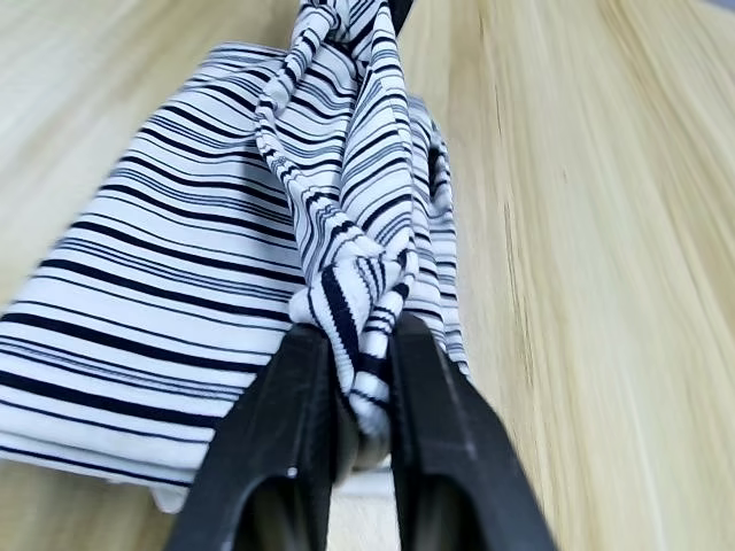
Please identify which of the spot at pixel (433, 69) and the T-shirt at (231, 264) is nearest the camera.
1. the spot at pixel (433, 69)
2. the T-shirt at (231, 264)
2
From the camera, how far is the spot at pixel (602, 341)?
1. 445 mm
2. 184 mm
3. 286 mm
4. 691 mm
2
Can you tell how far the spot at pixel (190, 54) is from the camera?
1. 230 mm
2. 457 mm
1
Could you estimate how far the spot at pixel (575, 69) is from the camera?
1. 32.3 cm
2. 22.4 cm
1
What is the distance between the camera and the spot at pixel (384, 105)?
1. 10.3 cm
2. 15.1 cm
2
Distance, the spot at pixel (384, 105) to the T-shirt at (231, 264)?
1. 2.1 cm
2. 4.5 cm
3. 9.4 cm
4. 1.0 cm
3
